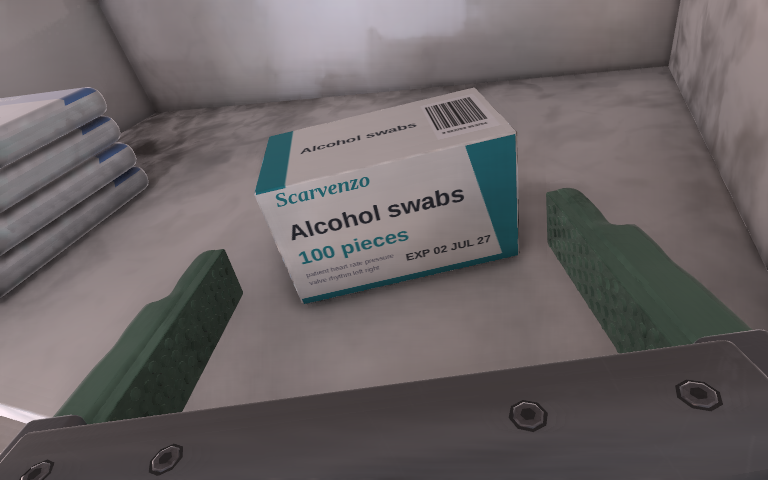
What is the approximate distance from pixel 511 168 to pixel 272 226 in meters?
0.10

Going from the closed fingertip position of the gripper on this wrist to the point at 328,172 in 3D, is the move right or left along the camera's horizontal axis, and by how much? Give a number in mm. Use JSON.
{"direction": "left", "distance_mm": 21}

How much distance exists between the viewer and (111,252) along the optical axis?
27.0 centimetres

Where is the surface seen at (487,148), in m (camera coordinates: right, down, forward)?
(0.038, -0.034, 0.161)

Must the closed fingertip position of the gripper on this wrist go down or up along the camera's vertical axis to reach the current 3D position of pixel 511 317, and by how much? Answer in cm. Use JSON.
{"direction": "down", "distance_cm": 2.8}

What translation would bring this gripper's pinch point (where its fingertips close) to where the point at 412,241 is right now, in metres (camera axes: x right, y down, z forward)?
(0.012, -0.001, 0.029)

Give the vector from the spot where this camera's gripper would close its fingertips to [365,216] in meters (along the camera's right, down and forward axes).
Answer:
(-0.007, -0.011, 0.020)

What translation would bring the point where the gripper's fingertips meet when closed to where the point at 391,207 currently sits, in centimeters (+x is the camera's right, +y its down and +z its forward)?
(0.3, -1.5, 1.9)

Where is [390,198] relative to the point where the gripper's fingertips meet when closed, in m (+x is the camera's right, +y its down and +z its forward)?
(0.002, -0.018, 0.016)

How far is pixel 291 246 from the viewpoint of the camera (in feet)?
0.58

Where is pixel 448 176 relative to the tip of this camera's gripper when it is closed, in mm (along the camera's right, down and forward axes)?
(25, -26, 13)

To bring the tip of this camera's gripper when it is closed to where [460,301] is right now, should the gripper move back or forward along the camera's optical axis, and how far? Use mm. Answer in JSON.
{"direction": "forward", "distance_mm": 27}

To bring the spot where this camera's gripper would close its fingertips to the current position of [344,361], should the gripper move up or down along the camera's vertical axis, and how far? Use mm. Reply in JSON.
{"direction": "down", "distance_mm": 45}

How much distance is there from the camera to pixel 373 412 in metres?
0.06

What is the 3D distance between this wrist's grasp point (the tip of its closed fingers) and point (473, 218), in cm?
4.6

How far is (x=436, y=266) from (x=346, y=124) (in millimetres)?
76

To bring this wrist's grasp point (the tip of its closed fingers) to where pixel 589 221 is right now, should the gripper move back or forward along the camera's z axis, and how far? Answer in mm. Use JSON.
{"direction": "back", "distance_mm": 33}

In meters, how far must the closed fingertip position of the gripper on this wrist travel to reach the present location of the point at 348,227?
0.03

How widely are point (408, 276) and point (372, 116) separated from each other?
7.5 centimetres

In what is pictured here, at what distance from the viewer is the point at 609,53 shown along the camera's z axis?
0.33m
